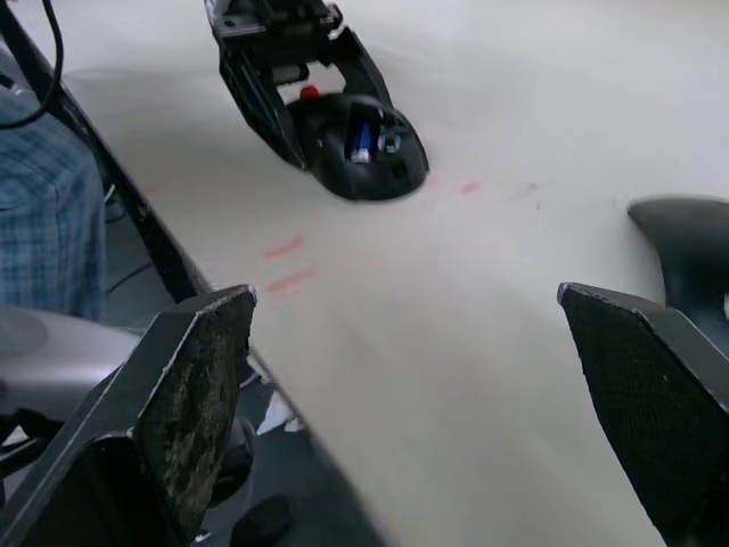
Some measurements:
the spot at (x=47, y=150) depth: 26 inches
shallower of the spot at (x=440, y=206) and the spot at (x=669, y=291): The spot at (x=669, y=291)
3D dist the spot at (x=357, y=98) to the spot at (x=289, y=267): 4 inches
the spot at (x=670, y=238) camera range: 7 inches
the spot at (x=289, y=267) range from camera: 8 inches
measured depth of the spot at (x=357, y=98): 10 inches
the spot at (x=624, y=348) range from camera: 3 inches
